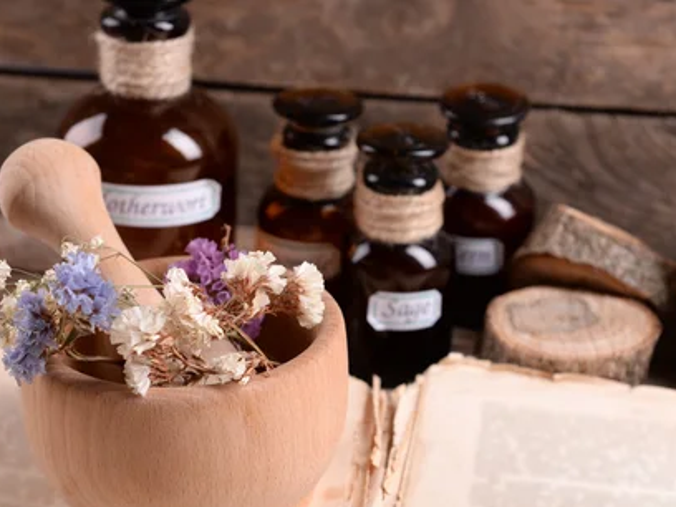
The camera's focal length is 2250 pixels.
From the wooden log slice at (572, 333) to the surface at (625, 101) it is 16 centimeters.
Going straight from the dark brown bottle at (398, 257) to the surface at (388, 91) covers 16 centimeters.
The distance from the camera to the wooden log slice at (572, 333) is 92 centimeters.
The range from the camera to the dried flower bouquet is 74 centimeters.
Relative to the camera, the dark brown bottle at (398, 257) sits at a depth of 90 centimeters.
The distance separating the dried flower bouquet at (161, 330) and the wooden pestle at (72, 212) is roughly 7 centimeters.
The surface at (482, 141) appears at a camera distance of 96 centimeters.
